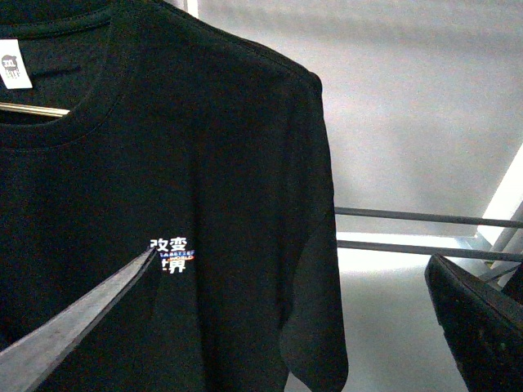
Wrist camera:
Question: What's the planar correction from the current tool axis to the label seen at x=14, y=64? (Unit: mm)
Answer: 188mm left and 37mm up

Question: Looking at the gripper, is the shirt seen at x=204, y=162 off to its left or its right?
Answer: left

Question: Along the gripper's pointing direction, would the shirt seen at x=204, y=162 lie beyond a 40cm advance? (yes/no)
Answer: no

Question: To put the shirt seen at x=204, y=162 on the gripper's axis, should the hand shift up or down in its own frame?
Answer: down

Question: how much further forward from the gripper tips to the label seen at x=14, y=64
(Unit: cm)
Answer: about 17.5cm

